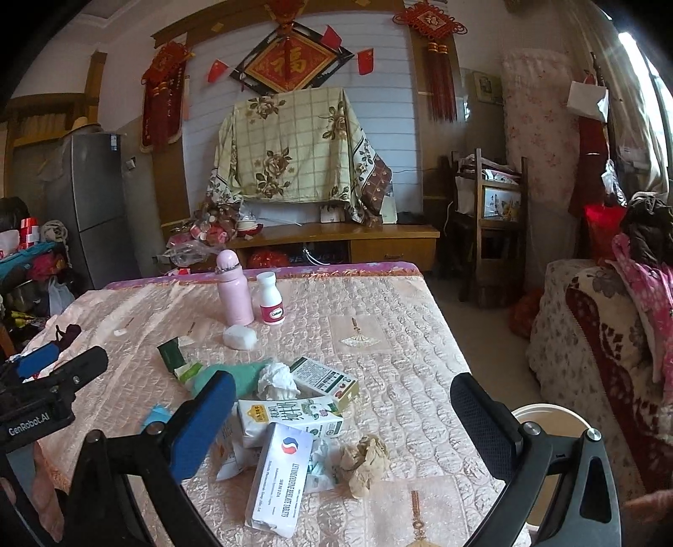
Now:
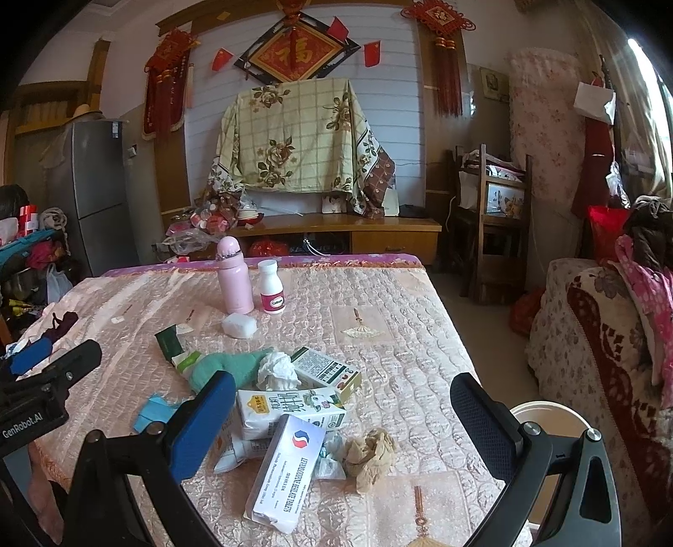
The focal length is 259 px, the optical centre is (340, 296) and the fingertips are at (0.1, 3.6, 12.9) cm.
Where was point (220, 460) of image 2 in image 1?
[222, 468]
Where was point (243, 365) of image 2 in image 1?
[243, 375]
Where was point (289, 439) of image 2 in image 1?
[278, 446]
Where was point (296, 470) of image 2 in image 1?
[289, 476]
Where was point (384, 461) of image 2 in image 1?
[375, 466]
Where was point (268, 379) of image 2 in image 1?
[268, 389]
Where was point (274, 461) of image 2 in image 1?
[267, 469]
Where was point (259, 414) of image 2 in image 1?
[259, 423]
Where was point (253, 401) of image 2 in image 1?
[253, 410]
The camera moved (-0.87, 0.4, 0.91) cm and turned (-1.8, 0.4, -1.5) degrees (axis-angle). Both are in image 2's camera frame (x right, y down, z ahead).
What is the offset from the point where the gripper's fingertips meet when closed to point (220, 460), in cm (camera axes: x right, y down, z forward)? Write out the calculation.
Same point in image 1: (222, 468)
Lens distortion: too large to triangulate
Depth by eye ≈ 22.0 cm
Right of the camera ≈ -13.2 cm
Down from the camera ≈ 18.0 cm
Offset = (right, down, depth) - fingertips = (-13.2, 18.0, 22.0) - (0.1, 3.6, 12.9) = (-13.3, 14.4, 9.1) cm
Would the fingertips close on that exact spot? no
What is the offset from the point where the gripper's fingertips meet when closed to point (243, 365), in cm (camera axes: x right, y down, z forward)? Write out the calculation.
Same point in image 1: (243, 375)
Lens distortion: small
Corrected for the turn = (243, 375) rotated by (1.8, -0.4, 1.5) degrees = (240, 364)
Shift in x = 240 - 243 = -3 px, too small to triangulate
Depth by eye ≈ 33.9 cm
Right of the camera ≈ -13.7 cm
Down from the camera ≈ 9.6 cm
Offset = (right, down, depth) - fingertips = (-13.7, 9.6, 33.9) - (0.1, 3.6, 12.9) = (-13.8, 6.0, 21.0) cm
Would the fingertips close on that exact spot? no
